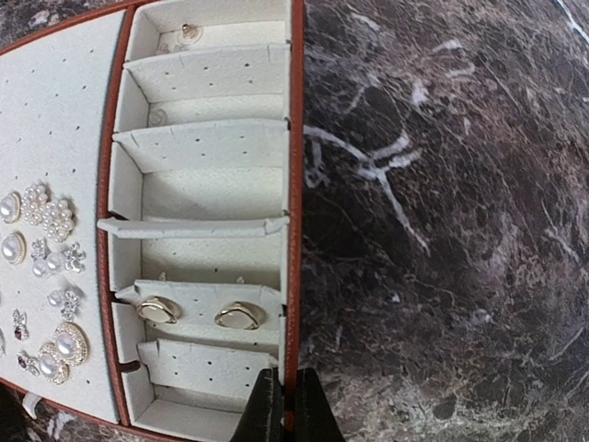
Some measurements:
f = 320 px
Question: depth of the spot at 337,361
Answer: 135 mm

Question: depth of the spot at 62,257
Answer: 85 mm

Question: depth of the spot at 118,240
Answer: 88 mm

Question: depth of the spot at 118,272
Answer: 88 mm

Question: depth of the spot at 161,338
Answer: 96 mm

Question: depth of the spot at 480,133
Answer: 141 mm

